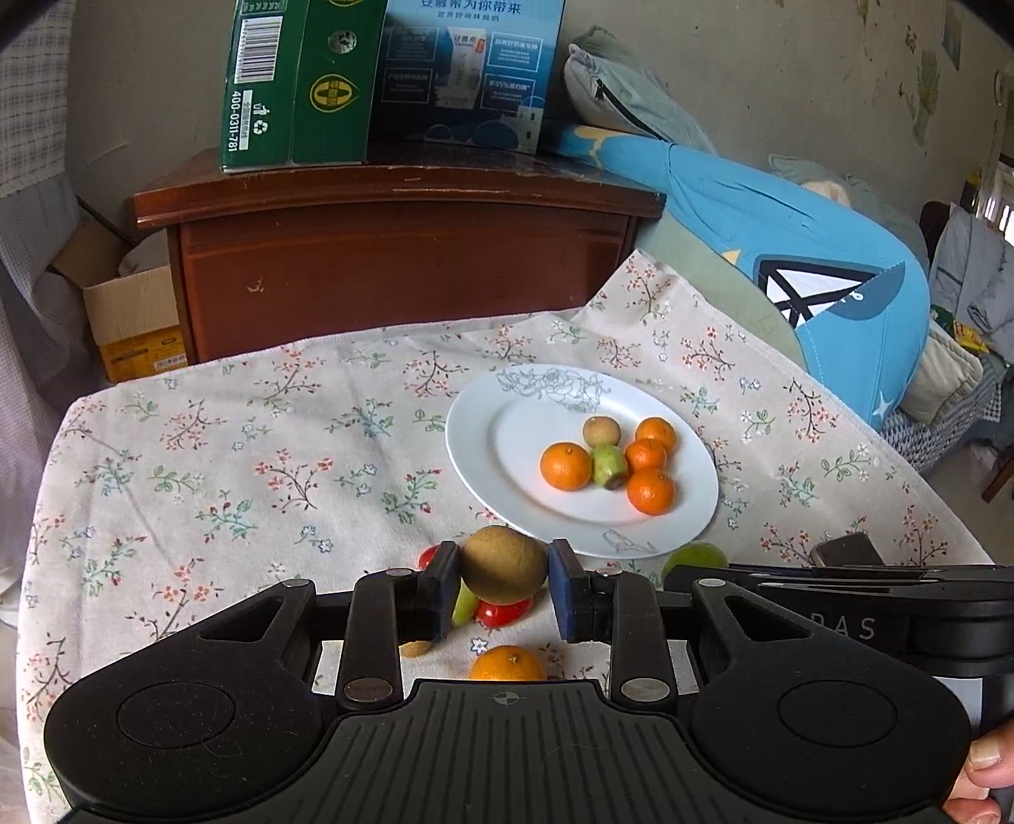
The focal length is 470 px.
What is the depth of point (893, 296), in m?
0.253
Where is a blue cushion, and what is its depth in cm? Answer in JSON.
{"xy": [812, 279], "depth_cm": 31.2}
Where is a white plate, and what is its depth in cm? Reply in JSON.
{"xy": [507, 444], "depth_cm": 33.6}
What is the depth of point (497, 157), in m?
0.435
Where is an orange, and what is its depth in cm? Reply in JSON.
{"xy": [507, 664], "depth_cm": 18.5}
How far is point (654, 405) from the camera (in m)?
0.396
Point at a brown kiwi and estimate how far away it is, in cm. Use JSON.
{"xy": [502, 565], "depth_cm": 13.9}
